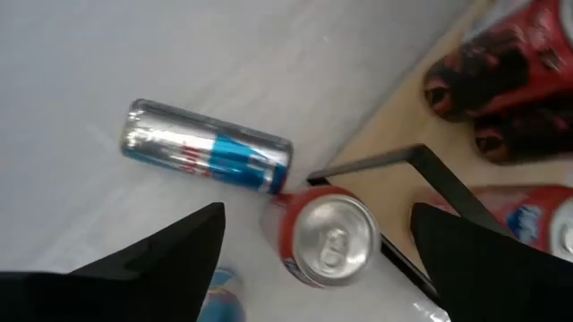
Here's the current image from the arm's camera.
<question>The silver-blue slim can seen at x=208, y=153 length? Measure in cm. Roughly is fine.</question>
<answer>approximately 14 cm</answer>
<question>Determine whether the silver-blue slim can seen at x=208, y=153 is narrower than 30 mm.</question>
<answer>no</answer>
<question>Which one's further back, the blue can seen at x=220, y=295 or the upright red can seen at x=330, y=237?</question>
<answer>the blue can</answer>
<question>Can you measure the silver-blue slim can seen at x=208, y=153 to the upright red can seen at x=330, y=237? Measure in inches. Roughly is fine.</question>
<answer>approximately 5 in</answer>
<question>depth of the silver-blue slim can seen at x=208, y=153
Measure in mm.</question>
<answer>approximately 235 mm</answer>
